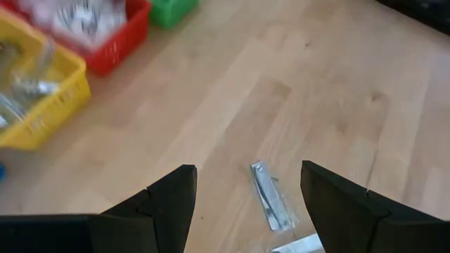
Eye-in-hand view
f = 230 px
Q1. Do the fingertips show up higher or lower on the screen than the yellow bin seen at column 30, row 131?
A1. lower

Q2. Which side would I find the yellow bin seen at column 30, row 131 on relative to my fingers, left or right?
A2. left

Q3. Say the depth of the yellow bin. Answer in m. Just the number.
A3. 0.224

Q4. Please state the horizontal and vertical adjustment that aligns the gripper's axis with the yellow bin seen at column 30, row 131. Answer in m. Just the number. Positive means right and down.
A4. [-0.205, 0.023]

